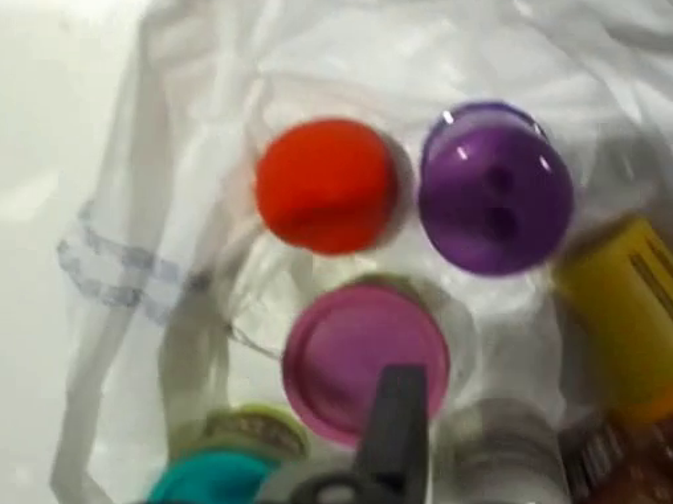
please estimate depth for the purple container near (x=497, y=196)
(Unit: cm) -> 27.4 cm
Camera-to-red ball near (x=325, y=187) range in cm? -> 30.3 cm
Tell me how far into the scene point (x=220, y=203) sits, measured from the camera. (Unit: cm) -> 30.4 cm
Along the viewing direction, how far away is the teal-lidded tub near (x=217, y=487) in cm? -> 30.8 cm
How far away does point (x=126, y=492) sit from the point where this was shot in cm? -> 31.5 cm
